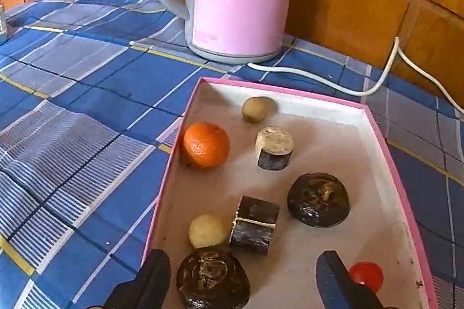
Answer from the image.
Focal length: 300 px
The small red tomato at pixel (x=365, y=273) is the destination. Which way should the small orange at pixel (x=205, y=141) be pushed: left or right?
Right.
In terms of width, is the small orange at pixel (x=205, y=141) smaller than 0.6 in? Return a boolean.
False
Up or down in the image: which way must the small red tomato at pixel (x=365, y=273) move to reach the small orange at pixel (x=205, y=141)?
Up.
